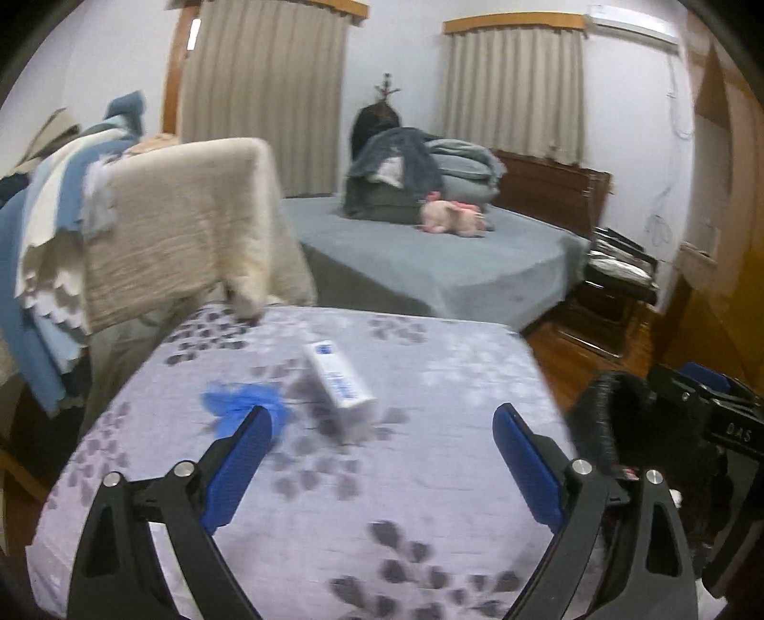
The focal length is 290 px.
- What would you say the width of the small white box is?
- 36 mm.
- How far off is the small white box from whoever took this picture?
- 246 mm.
